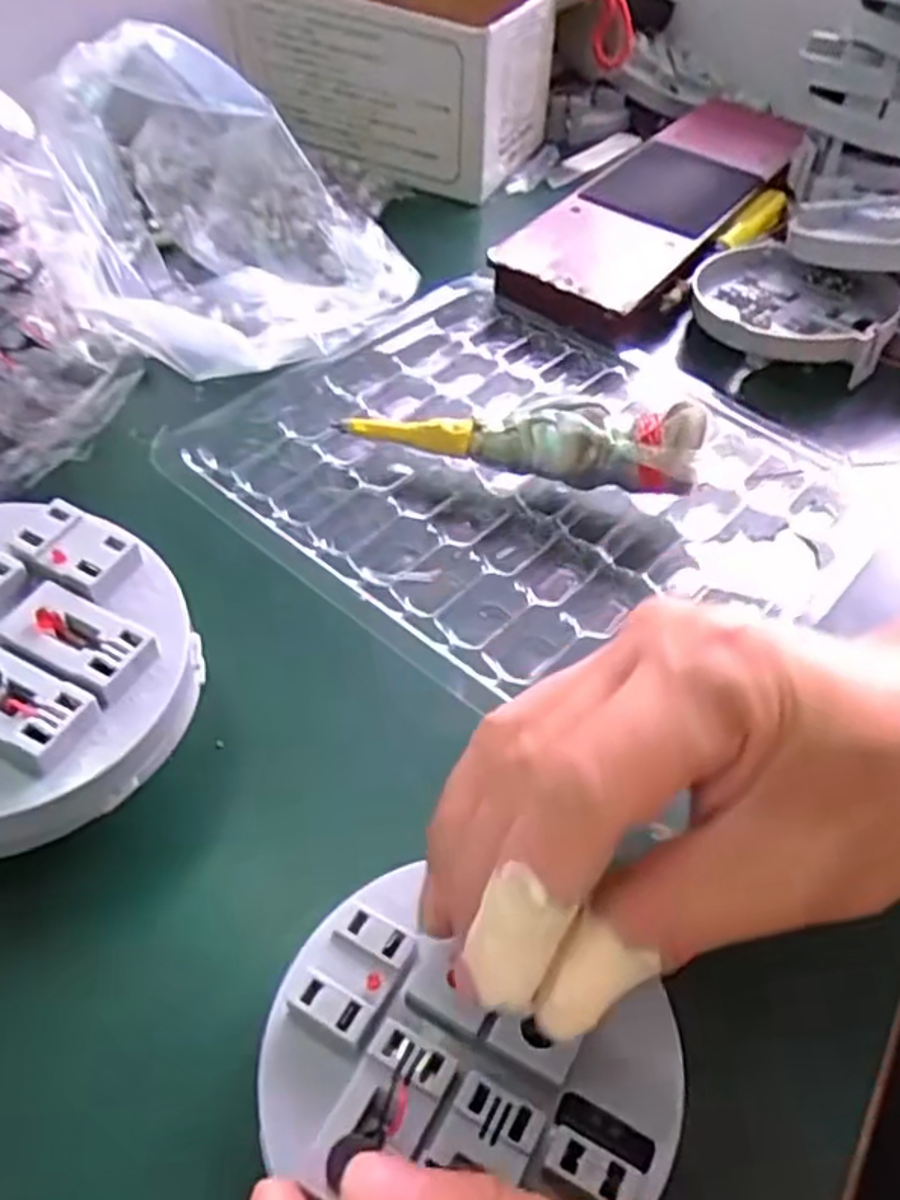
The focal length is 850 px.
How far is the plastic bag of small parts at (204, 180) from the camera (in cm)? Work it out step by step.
Edges: (68, 52), (334, 351)
True span across the view ≈ 20.0 cm
Span in the image = √((334 − 68)² + (351 − 52)²) = 400 px
Depth = focal length × true span / span in the image = 850 × 20.0 / 400 = 42.5 cm
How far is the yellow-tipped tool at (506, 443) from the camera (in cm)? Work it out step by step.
Edges: (338, 429), (702, 445)
True span across the view ≈ 15.0 cm
Span in the image = √((702 − 338)² + (445 − 429)²) = 364 px
Depth = focal length × true span / span in the image = 850 × 15.0 / 364 = 35.0 cm
